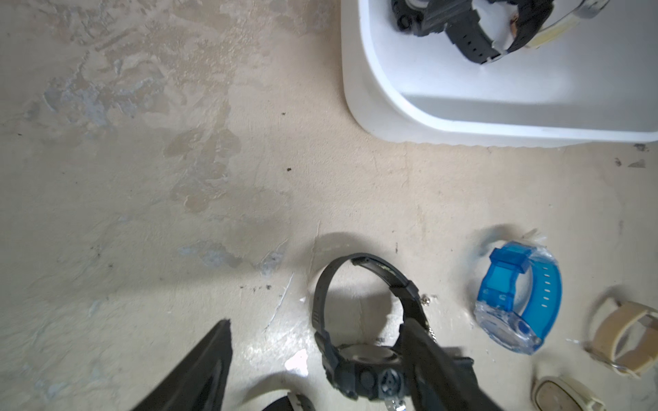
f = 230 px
Q1. From fingertips to the black watch @ 359,370, what's the distance in inches? Return JSON.
A1. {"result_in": 2.2}

